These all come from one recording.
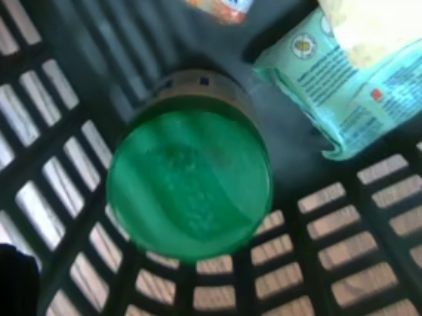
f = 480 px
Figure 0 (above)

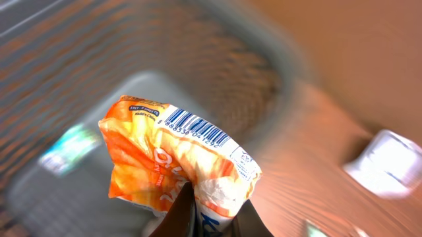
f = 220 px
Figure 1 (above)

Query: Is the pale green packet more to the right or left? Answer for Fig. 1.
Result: left
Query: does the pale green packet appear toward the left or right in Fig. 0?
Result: right
